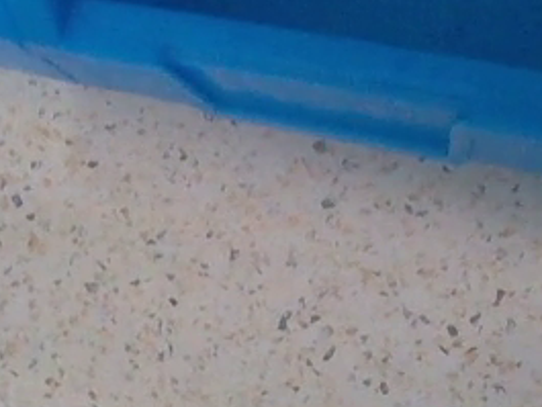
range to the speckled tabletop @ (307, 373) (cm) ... 22.4
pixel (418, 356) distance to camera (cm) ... 21.7
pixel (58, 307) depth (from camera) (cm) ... 25.1
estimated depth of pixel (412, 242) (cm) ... 22.4
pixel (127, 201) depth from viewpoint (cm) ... 25.2
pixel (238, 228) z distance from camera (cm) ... 24.0
